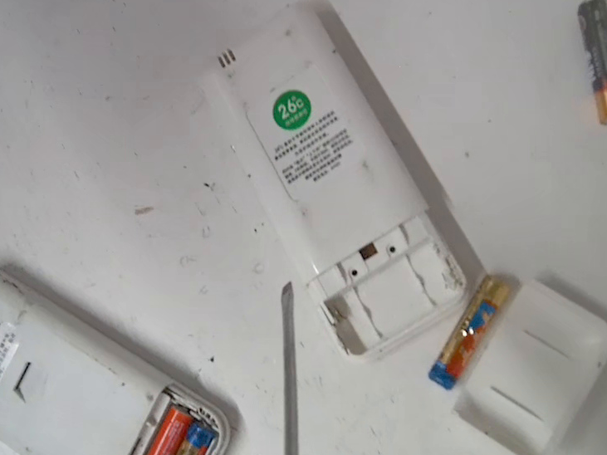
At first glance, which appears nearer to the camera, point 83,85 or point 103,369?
point 103,369

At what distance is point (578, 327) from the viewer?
19.8 centimetres

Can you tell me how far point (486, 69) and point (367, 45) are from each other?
48 millimetres

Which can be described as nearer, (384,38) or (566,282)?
(566,282)

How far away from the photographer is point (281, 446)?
212mm

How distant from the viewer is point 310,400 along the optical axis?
0.214 meters

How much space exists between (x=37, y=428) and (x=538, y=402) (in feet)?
0.631

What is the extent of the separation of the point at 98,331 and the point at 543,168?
19.0 cm

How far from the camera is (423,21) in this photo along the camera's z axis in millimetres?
240

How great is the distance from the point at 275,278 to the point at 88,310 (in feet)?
0.273

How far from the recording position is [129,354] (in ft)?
0.723

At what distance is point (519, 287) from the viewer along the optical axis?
0.210m

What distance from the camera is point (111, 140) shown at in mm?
251

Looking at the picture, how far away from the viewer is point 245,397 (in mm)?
219

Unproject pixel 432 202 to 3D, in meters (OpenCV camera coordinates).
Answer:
(0.050, -0.008, 0.223)

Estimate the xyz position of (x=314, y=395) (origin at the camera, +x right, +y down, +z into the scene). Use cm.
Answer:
(0.4, 6.3, 21.4)

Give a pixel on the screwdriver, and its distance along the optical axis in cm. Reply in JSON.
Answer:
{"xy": [291, 421], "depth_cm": 21.4}
